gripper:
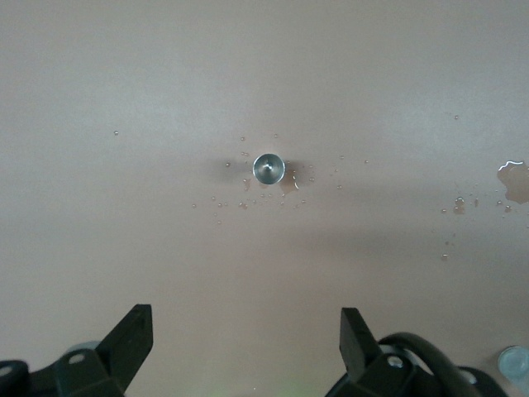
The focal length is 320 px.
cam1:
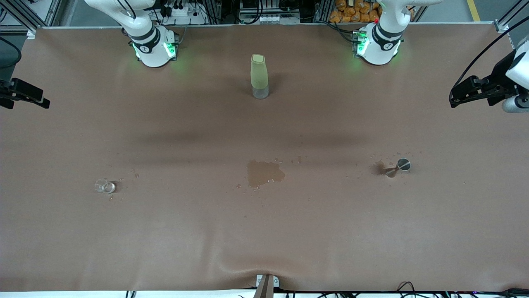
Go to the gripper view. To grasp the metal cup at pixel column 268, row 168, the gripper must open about 5.0 cm.
